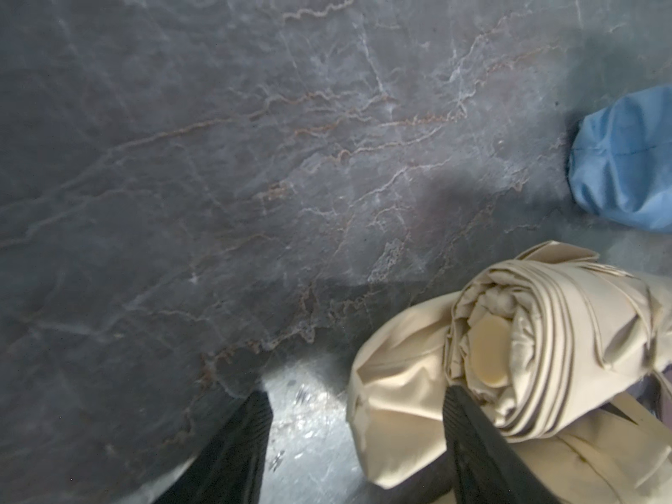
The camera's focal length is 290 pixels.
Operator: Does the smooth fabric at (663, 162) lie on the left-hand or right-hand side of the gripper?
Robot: right
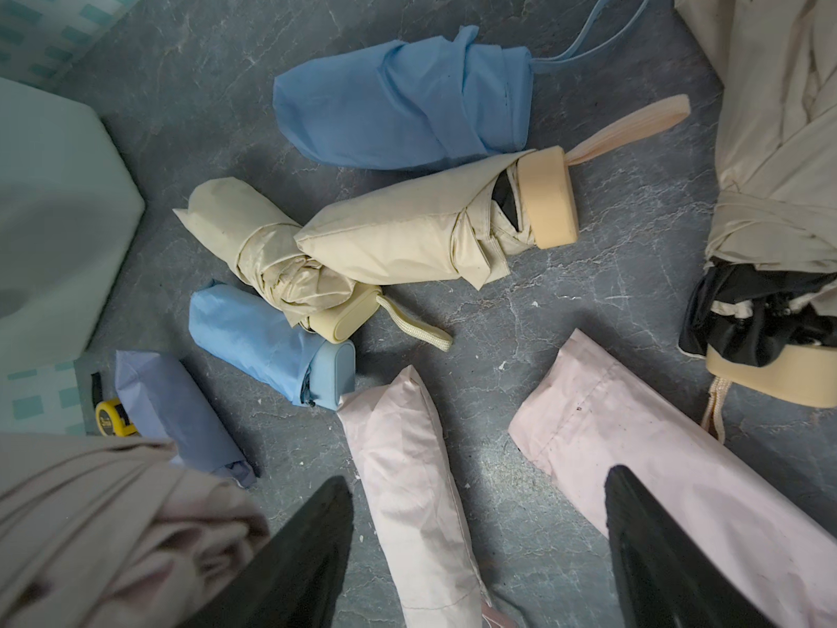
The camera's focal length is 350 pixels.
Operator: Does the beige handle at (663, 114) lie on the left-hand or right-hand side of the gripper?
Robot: right
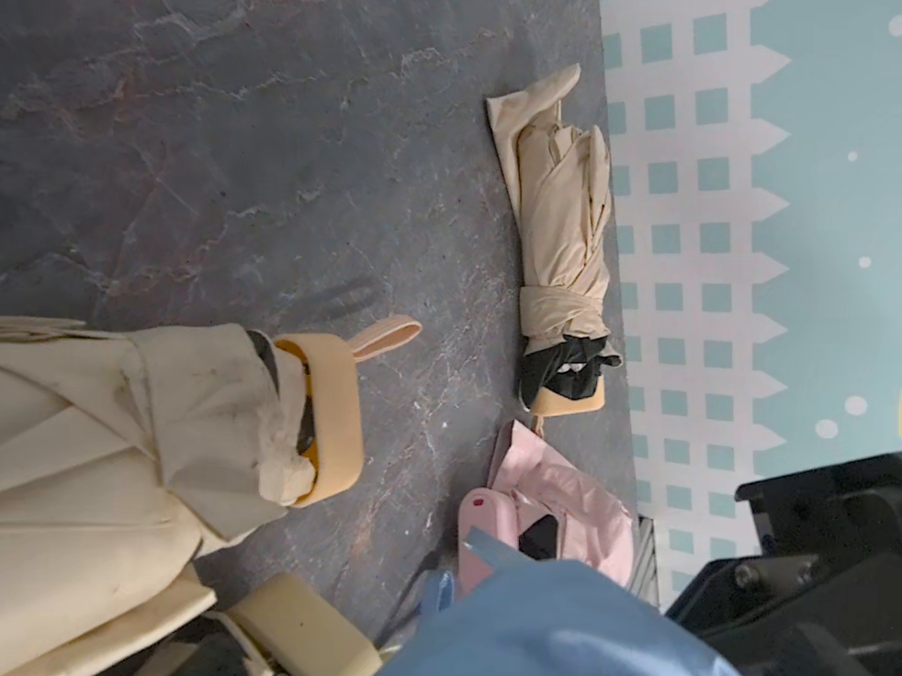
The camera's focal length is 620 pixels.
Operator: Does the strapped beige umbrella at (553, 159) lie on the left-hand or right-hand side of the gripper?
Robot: right
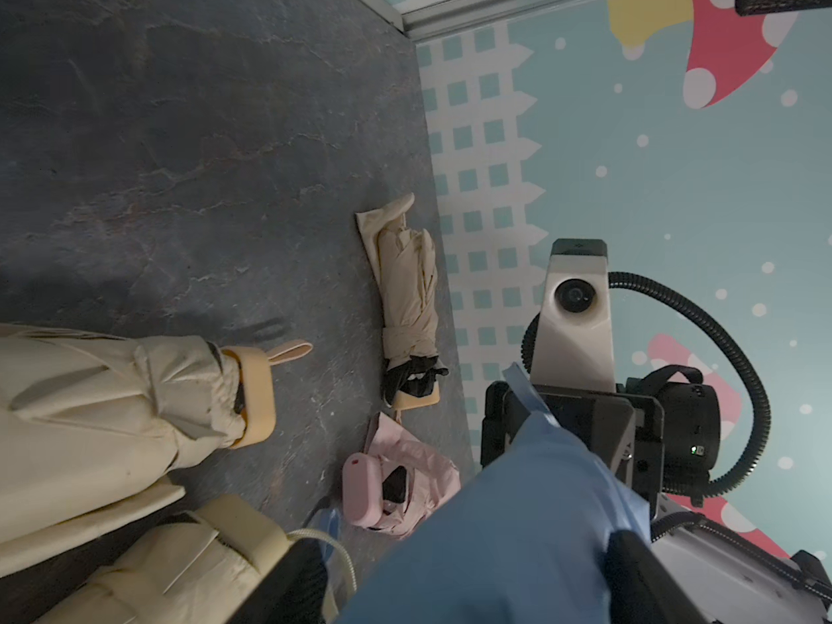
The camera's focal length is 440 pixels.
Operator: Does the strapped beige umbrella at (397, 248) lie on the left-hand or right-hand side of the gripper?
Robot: left
